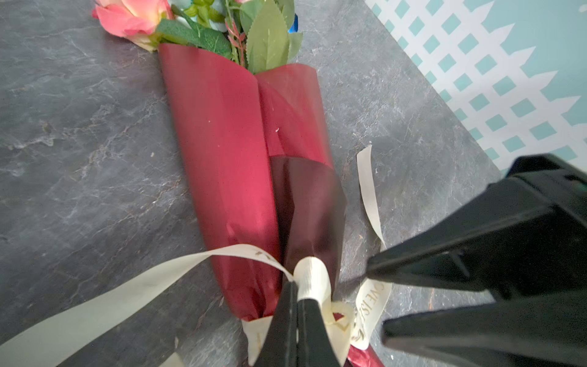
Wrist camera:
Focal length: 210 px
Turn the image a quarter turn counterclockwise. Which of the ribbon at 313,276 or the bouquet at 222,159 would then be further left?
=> the bouquet
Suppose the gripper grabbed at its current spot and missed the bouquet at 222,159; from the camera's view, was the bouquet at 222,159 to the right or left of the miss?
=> left
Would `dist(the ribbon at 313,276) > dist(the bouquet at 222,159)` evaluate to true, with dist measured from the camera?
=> no
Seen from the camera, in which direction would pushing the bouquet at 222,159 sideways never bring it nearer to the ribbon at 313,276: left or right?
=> left
